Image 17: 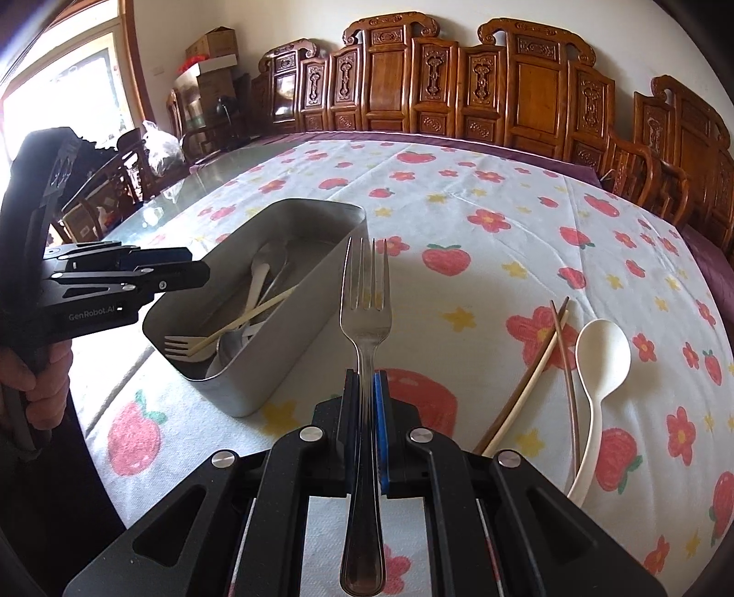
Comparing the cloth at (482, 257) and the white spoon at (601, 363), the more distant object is the cloth.
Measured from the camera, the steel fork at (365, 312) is 14.7 cm away.
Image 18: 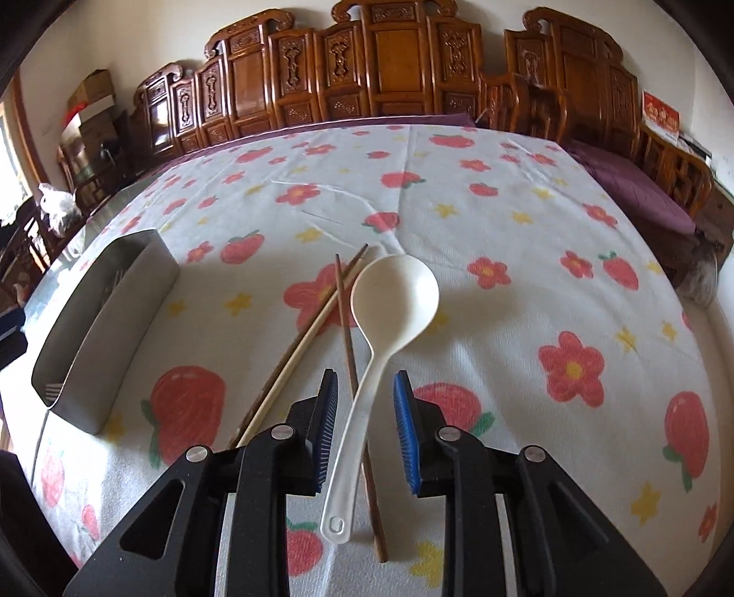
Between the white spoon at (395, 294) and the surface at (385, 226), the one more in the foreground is the white spoon at (395, 294).
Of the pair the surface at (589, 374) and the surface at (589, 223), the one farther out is the surface at (589, 223).
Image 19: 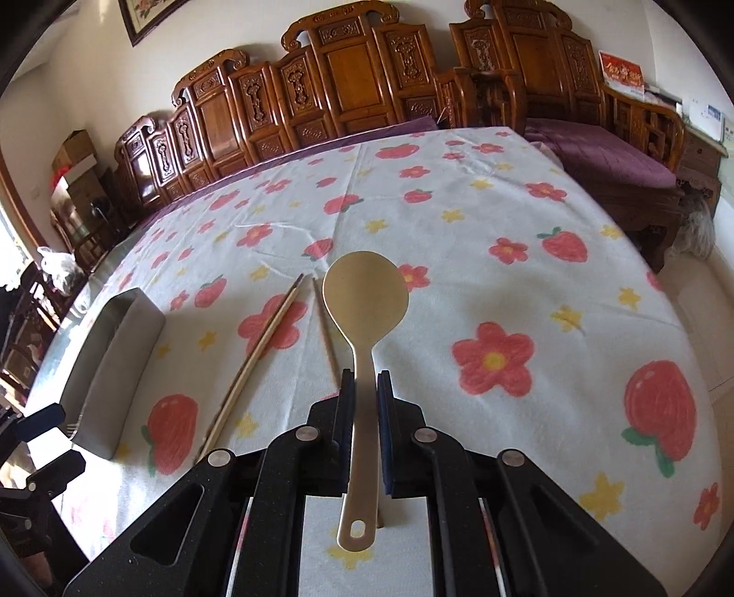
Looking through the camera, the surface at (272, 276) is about 28.4 cm away.
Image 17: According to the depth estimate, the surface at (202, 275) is 16.6 cm from the camera.
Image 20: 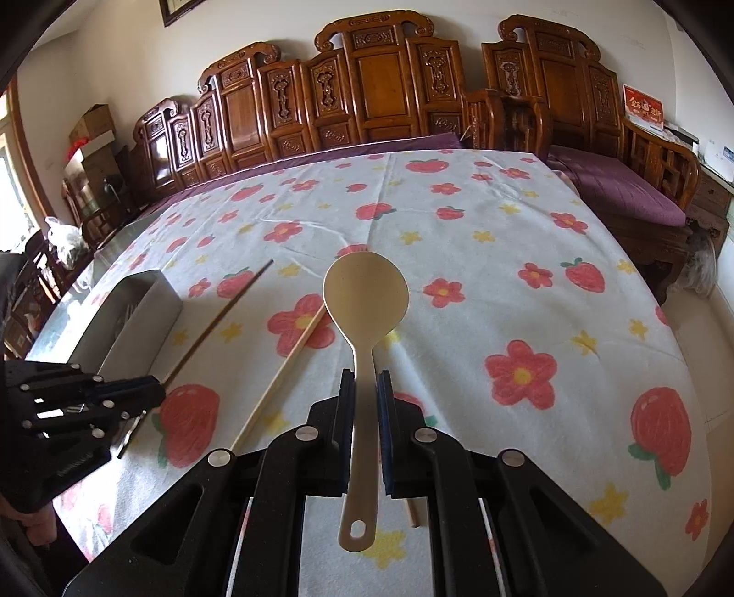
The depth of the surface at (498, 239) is 27.7 cm.
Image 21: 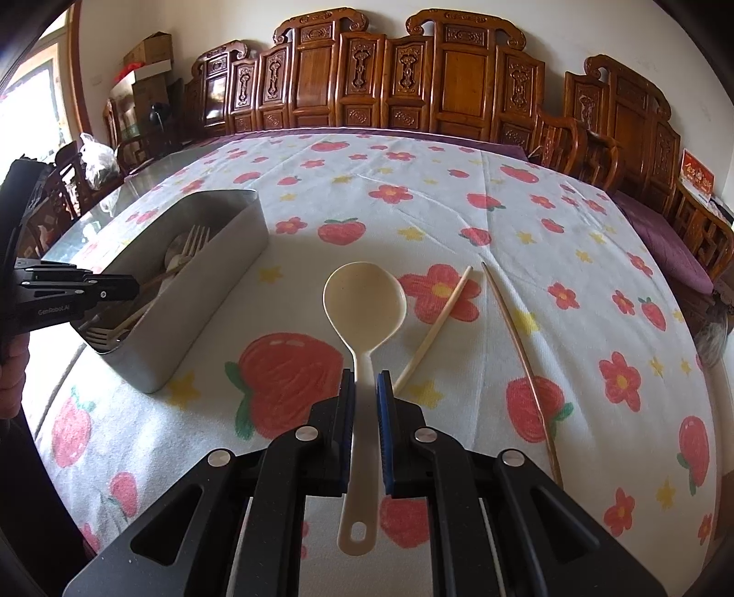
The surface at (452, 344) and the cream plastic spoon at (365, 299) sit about 7.1 cm from each other.
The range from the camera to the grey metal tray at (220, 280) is 21.4 cm.
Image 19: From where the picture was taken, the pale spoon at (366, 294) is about 15.0 cm away.
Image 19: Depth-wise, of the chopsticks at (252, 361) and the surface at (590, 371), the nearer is the surface at (590, 371).
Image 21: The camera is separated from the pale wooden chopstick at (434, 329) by 19.8 cm.
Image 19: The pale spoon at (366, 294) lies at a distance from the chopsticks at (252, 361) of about 11.9 cm.
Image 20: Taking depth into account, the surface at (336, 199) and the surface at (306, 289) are 20.0 cm apart.
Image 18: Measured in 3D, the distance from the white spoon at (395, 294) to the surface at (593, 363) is 14.8 cm.
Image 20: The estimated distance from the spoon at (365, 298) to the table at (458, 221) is 20.5 cm.
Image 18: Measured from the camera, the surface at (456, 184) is 29.9 cm away.
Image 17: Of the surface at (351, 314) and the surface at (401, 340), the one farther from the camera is the surface at (401, 340).
